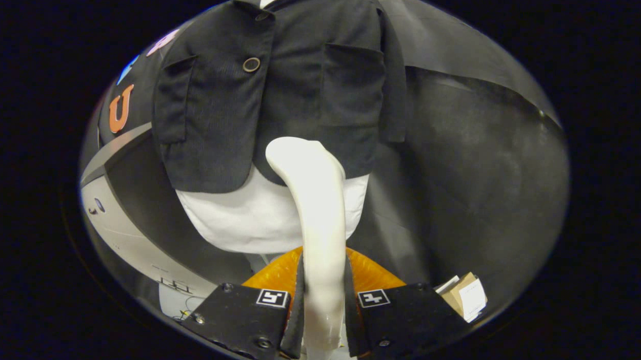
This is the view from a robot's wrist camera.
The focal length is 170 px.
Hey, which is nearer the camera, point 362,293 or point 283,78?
Of point 362,293 and point 283,78, nearest the camera position is point 362,293.

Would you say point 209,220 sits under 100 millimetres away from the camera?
No.

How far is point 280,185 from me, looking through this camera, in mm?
Measured from the camera, point 280,185 is 185 millimetres away.

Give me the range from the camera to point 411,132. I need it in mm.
Point 411,132 is at a depth of 453 millimetres.

